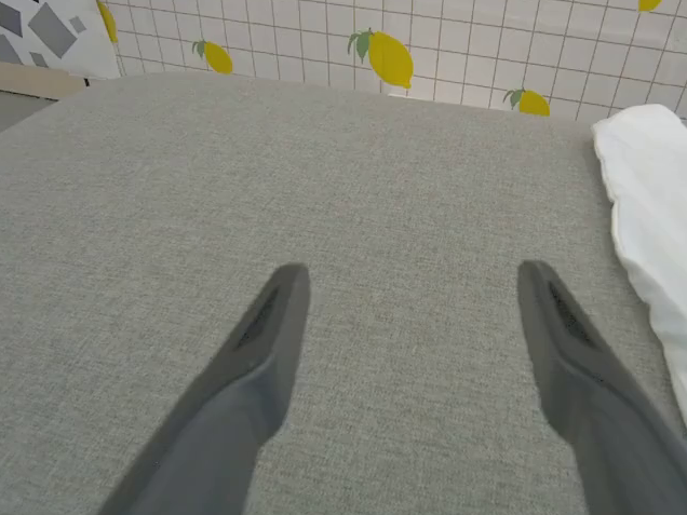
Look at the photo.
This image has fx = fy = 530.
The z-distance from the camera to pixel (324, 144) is 35.7 centimeters.
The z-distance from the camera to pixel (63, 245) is 28.2 centimeters.
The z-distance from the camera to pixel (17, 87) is 126.2 centimeters.
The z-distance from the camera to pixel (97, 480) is 18.3 centimeters.
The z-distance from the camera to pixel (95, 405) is 20.6 centimeters.
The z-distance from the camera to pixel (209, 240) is 28.0 centimeters.
